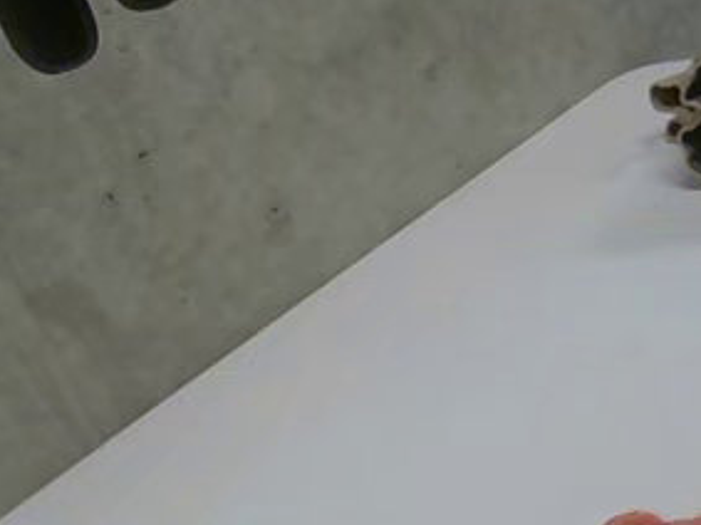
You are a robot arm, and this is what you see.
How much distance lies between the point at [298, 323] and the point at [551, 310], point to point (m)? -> 0.241
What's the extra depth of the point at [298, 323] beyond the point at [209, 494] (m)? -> 0.188
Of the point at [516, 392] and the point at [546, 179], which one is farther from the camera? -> point at [546, 179]
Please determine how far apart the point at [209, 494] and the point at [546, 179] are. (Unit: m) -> 0.396
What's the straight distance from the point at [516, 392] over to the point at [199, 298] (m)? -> 0.318
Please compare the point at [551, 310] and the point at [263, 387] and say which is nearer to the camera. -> point at [551, 310]
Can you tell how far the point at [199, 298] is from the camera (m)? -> 0.764
